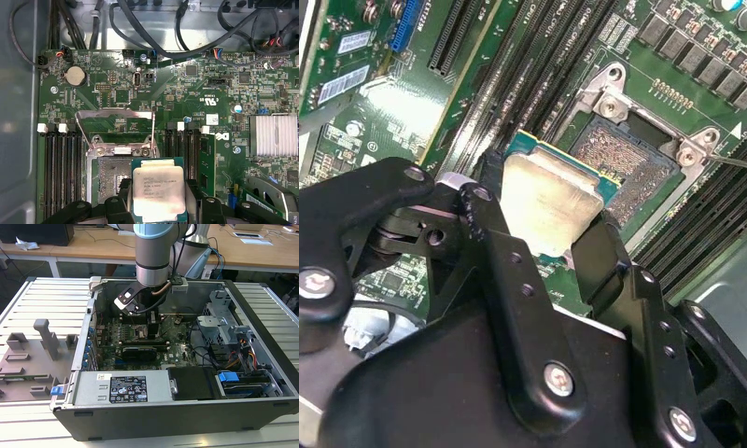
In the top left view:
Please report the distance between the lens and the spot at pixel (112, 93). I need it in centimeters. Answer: 19.7 centimeters
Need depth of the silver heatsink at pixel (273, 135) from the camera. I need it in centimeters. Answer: 19.0 centimeters
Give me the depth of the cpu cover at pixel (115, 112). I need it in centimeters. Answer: 19.6 centimeters
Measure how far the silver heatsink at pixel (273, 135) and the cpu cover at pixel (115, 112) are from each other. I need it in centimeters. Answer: 16.5 centimeters
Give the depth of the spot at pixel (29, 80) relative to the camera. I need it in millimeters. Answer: 184 millimeters
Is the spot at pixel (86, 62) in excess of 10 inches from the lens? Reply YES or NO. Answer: NO
